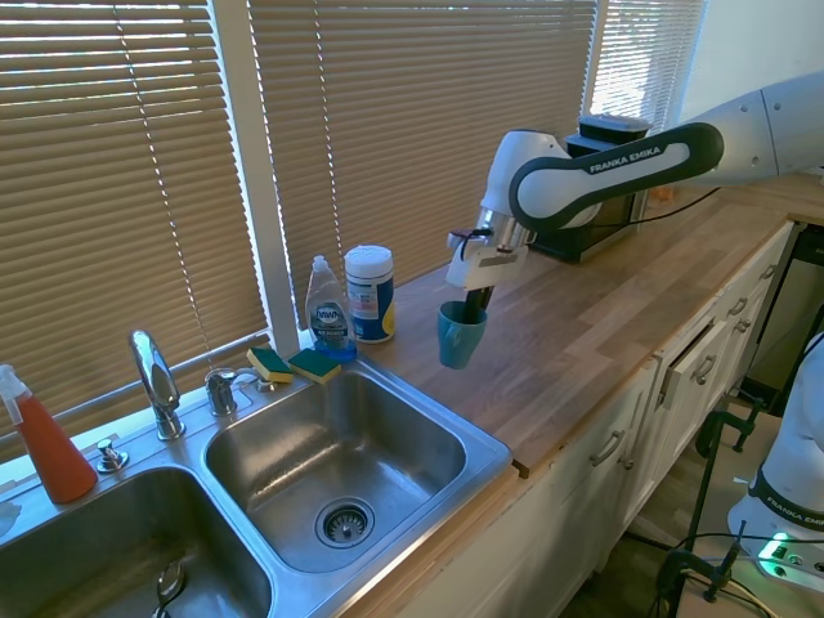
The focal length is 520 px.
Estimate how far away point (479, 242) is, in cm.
80.5
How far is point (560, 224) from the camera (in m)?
0.695
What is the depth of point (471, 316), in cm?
90.0
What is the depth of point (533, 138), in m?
0.772
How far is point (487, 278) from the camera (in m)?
0.856
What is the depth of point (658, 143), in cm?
62.4
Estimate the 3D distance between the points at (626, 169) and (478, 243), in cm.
23.7
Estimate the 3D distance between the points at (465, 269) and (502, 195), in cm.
13.1
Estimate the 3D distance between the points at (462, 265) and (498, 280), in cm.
12.1
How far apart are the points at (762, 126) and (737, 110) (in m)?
0.036
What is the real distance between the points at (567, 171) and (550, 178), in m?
0.022
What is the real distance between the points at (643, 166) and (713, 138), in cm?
8.0
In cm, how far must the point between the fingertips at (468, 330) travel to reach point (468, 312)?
3.9
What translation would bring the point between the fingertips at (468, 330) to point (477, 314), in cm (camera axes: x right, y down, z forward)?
1.3, -2.8, -2.5
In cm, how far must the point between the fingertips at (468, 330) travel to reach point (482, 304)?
5.7
